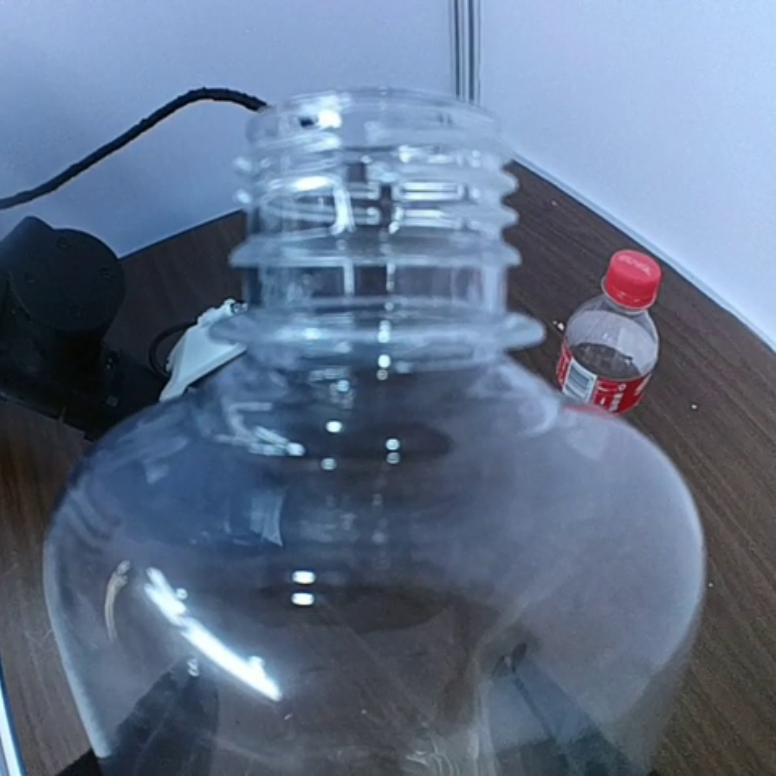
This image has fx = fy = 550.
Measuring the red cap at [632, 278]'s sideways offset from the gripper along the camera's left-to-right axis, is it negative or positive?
Positive

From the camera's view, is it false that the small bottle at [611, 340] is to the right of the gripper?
No

